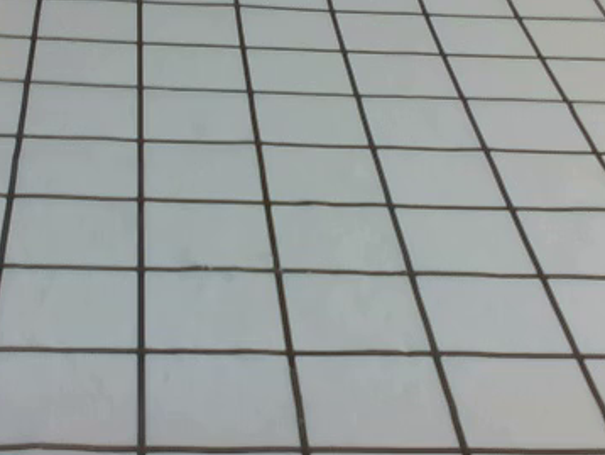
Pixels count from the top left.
**Question:** Estimate the camera's range to point <61, 193>.
**Answer:** 386 mm

**Question:** Distance of point <548, 83> from the lens?
**Answer:** 502 mm

**Question:** What depth would a depth sensor at the camera report for point <247, 126>?
**Answer:** 440 mm

**Question:** Depth reading at point <350, 366>?
**Answer:** 338 mm

**Question:** Please tell me the depth of point <477, 7> as seen from the camera.
**Answer:** 553 mm

